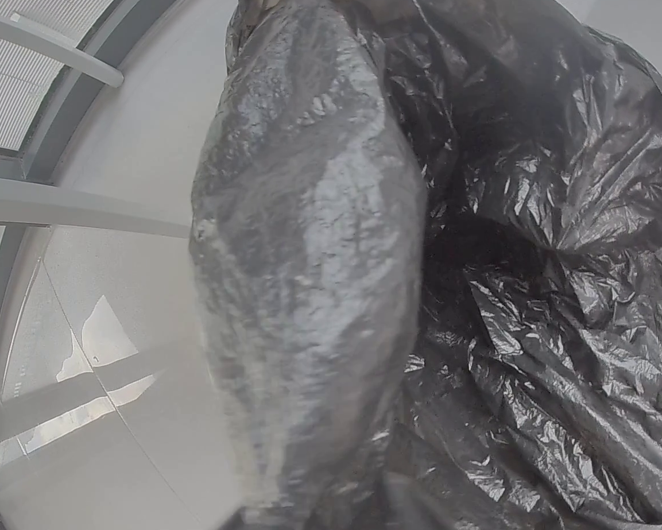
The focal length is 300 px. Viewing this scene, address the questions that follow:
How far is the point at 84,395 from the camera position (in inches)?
19.29

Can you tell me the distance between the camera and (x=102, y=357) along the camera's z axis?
47.2cm

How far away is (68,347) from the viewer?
508mm

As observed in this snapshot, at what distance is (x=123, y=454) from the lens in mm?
454

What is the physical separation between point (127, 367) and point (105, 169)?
1.232 feet

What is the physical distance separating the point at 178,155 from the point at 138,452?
1.798 ft

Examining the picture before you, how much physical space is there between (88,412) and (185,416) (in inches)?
12.45

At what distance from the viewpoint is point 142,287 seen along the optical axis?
1.450 feet

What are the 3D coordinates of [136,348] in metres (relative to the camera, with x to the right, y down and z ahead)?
(-0.337, 0.133, 0.444)

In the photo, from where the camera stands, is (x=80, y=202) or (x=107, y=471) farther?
(x=107, y=471)

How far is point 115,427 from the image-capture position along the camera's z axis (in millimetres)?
461

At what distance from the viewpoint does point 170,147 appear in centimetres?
43.7

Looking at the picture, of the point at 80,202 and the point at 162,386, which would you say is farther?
the point at 162,386

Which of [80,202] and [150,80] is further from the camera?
[150,80]

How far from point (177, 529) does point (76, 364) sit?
1.373ft

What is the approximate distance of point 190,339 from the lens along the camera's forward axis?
1.350 ft

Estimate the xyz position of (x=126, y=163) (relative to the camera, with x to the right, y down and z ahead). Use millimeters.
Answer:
(-359, -194, 465)

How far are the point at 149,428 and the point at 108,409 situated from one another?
0.124 m

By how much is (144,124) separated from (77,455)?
0.779 meters

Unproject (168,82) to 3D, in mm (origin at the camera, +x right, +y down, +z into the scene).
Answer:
(-273, -326, 448)

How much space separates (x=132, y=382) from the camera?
0.448 metres
